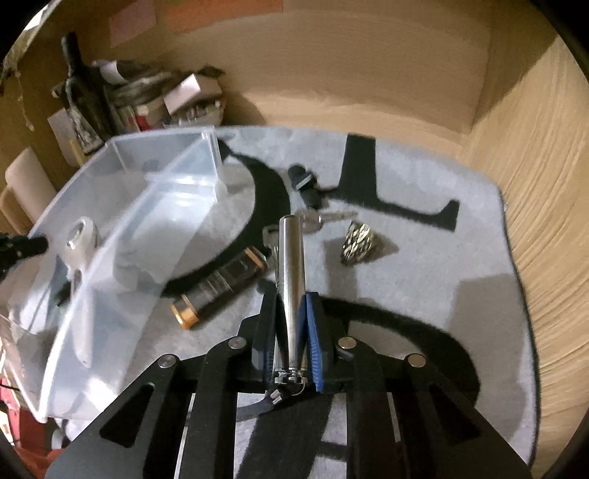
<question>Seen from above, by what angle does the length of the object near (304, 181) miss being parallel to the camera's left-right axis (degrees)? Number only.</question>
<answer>67</answer>
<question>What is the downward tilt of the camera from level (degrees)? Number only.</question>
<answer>52</answer>
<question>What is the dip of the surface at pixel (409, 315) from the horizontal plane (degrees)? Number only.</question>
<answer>0</answer>
